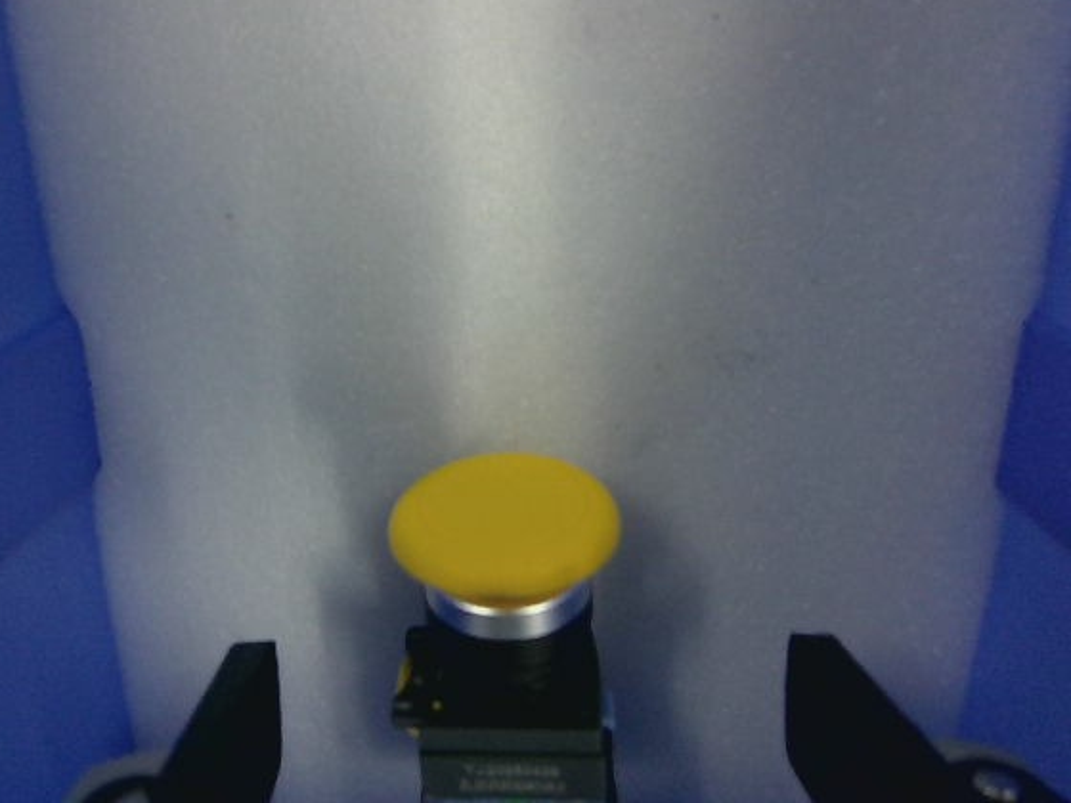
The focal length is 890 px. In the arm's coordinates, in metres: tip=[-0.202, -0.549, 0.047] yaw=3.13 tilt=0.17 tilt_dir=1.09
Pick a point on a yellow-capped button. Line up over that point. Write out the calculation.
Yellow-capped button: at (503, 526)
Where the gripper would land: (528, 664)
Error right in the picture ≈ -0.003 m
Error up in the picture ≈ 0.028 m
Picture right, in the arm's axes = (cos(yaw), sin(yaw)) = (cos(3.13), sin(3.13)) = (-1.000, 0.012)
Picture up, in the arm's axes = (-sin(yaw), cos(yaw)) = (-0.012, -1.000)
Move = error right × picture right + error up × picture up = -0.003 × (-1.000, 0.012) + 0.028 × (-0.012, -1.000) = (0.003, -0.028) m
New position = tip + move = (-0.202, -0.549) + (0.003, -0.028) = (-0.199, -0.577) m
Distance to move = √(0.003² + (-0.028)²) = 0.028 m
Lined up before moving (within 0.02 m)? 0.028 ≥ 0.02, so no
